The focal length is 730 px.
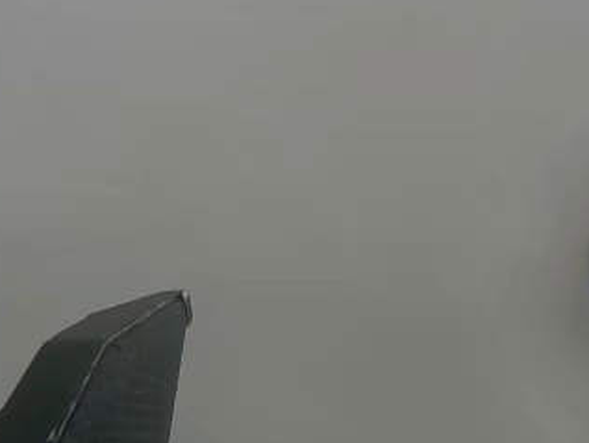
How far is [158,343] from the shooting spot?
89 mm

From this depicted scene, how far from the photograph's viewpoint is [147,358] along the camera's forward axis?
3.31 inches

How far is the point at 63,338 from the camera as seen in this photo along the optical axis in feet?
0.252

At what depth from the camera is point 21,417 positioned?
65mm
